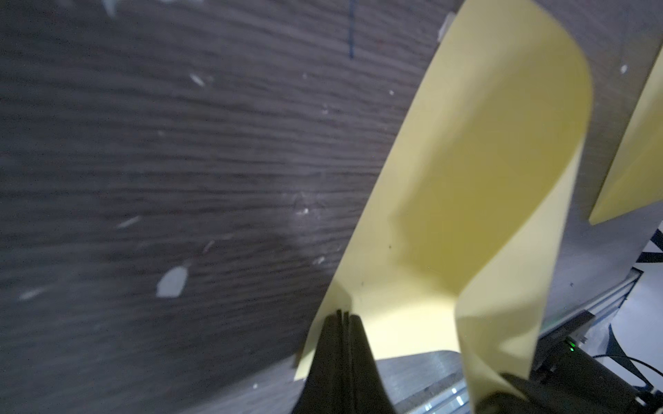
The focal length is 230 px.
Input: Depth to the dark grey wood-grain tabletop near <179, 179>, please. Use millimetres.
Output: 52
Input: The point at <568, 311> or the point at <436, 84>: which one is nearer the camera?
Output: point at <436, 84>
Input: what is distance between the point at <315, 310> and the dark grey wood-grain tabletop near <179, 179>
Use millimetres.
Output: 61
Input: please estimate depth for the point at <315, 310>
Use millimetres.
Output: 86
